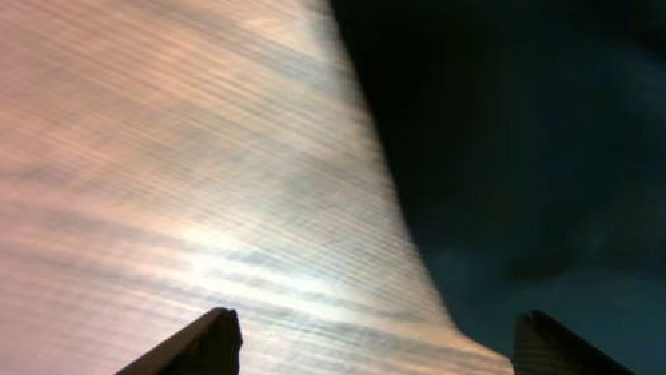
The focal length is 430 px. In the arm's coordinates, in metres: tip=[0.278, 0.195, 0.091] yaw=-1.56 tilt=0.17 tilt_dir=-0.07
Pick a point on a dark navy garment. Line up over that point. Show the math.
Dark navy garment: at (579, 63)
Spot straight below the gripper: (373, 194)
Gap right in the image: about 0.086 m
Gap up in the image: about 0.058 m
Image right, in the arm's axes = (cos(yaw), sin(yaw)) = (cos(-1.56), sin(-1.56)) = (0.011, -1.000)
Image up, in the arm's axes = (-sin(yaw), cos(yaw)) = (1.000, 0.011)
Move = gap right * image right + gap up * image up = 0.086 * (0.011, -1.000) + 0.058 * (1.000, 0.011) = (0.059, -0.085) m
Target = tip + move = (0.278, 0.195) + (0.059, -0.085) = (0.337, 0.110) m
Length of the move = sqrt(0.059^2 + (-0.085)^2) = 0.103 m
Lined up already (within 0.02 m)? 0.103 >= 0.02, so no
